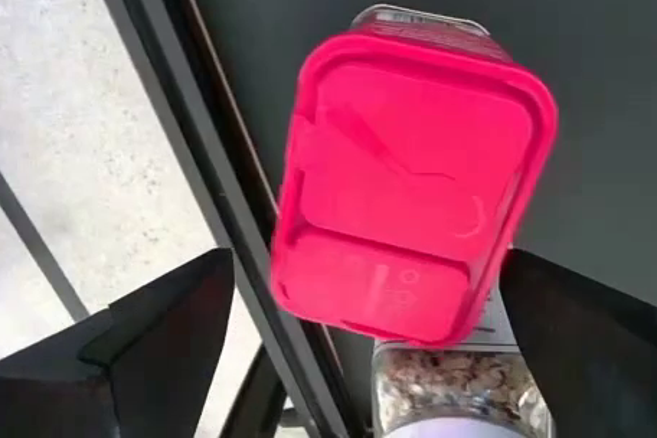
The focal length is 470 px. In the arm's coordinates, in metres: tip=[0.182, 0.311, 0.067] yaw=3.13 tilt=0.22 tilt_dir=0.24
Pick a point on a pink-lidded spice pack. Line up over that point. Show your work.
Pink-lidded spice pack: at (408, 193)
Spot straight below the gripper: (375, 264)
Error right in the image ≈ 0.008 m
Error up in the image ≈ 0.025 m
Image right, in the arm's axes = (cos(yaw), sin(yaw)) = (cos(3.13), sin(3.13)) = (-1.000, 0.012)
Image up, in the arm's axes = (-sin(yaw), cos(yaw)) = (-0.012, -1.000)
Move = error right × image right + error up × image up = 0.008 × (-1.000, 0.012) + 0.025 × (-0.012, -1.000) = (-0.008, -0.025) m
New position = tip + move = (0.182, 0.311) + (-0.008, -0.025) = (0.174, 0.286) m
Distance to move = √((-0.008)² + (-0.025)²) = 0.026 m
Lined up before moving (within 0.02 m)? 0.026 ≥ 0.02, so no
